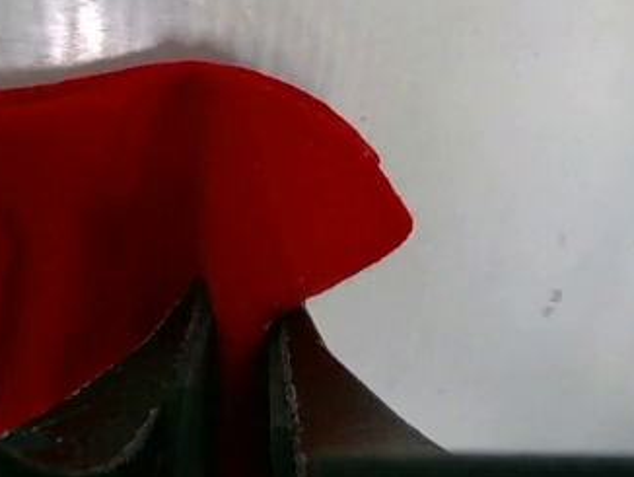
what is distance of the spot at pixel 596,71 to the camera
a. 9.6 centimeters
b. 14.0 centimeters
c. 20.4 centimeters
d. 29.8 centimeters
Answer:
c.
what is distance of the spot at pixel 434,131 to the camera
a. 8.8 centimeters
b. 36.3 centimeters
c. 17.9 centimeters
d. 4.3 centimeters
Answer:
c.
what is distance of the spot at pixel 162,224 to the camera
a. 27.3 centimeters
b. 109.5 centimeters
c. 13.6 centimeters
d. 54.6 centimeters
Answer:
c.
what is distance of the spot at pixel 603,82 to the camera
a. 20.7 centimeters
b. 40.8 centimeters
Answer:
a.
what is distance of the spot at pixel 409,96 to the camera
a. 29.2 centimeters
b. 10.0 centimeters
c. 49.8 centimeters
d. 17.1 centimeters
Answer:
d.
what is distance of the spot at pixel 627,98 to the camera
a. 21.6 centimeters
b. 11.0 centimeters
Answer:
a.
